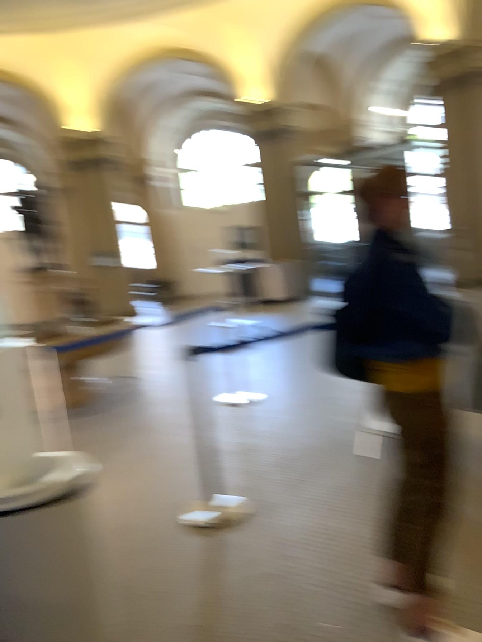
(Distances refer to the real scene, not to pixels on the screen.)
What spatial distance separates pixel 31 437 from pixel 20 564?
66 cm

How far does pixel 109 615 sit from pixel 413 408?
1.53m

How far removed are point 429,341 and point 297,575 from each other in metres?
1.27

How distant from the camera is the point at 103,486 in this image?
377 cm

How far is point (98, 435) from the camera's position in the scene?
483 cm

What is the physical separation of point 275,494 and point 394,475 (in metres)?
1.33

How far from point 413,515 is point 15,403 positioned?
5.61ft

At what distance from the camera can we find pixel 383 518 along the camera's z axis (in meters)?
2.25

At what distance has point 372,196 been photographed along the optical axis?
1876 millimetres

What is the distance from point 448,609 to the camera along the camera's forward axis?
224 centimetres

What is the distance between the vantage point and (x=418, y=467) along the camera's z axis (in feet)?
6.29

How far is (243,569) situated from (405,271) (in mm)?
1594

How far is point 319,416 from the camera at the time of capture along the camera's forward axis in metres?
4.72

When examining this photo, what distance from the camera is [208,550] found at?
9.28 feet

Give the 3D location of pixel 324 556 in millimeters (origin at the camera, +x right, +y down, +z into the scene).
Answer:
(379, 1067, 2621)

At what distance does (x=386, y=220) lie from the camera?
6.28ft

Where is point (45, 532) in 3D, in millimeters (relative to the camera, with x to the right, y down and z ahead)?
(-696, 749, 2063)

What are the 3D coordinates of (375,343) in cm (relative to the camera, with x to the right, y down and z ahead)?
(45, 8, 193)
